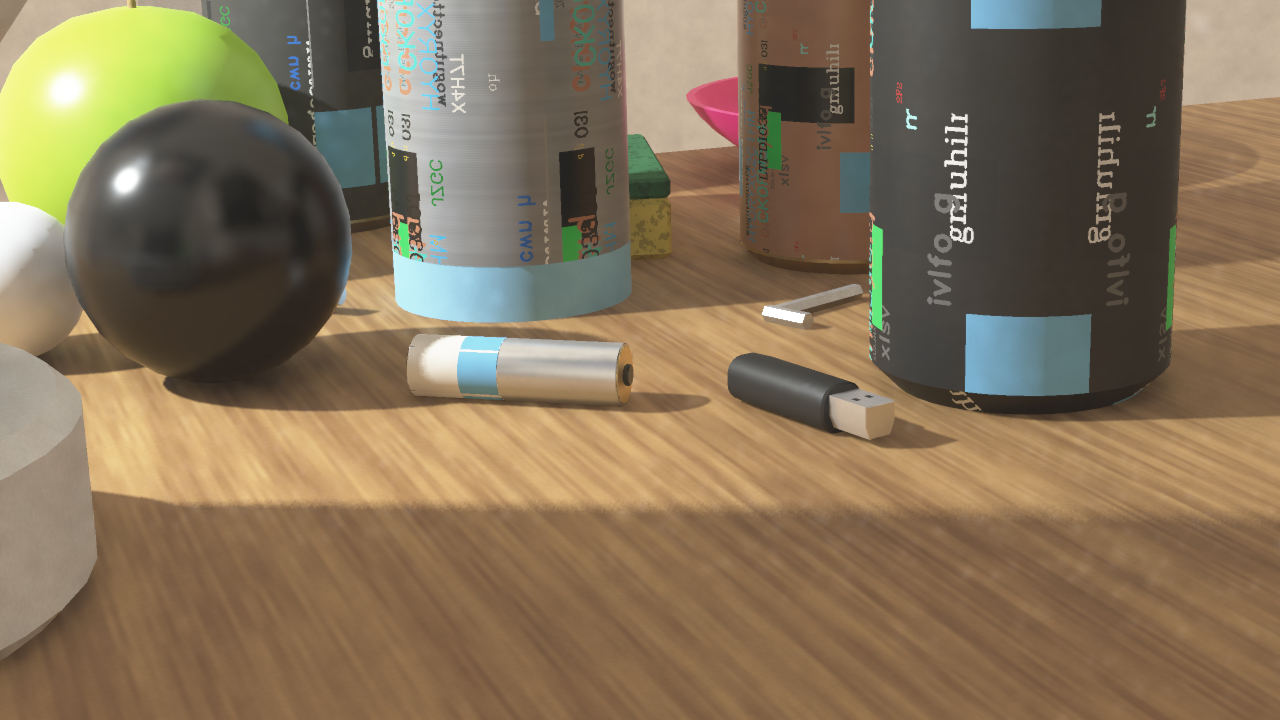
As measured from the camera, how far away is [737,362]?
1.489ft

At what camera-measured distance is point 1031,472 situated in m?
0.41

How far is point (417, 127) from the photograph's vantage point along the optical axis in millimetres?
529

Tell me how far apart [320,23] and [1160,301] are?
297 mm

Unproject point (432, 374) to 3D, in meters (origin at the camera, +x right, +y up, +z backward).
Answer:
(-0.047, -0.003, -0.460)

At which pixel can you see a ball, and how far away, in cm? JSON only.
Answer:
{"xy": [208, 240], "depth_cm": 44.8}

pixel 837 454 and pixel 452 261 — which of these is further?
pixel 452 261

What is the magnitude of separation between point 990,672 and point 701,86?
0.47m

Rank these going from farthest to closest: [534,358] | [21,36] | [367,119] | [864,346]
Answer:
[21,36]
[367,119]
[864,346]
[534,358]

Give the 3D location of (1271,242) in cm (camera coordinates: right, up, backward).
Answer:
(18.8, 3.5, -60.3)

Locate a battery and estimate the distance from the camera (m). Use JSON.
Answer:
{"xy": [520, 369], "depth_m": 0.455}

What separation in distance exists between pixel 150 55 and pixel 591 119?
0.13 metres

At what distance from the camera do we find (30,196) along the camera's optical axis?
1.868 ft

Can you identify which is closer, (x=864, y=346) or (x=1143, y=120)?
(x=1143, y=120)

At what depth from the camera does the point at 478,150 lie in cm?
52.3

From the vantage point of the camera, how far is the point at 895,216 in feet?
1.46

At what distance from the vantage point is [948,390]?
442 mm

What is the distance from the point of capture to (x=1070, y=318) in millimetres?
431

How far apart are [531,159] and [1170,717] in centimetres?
27.1
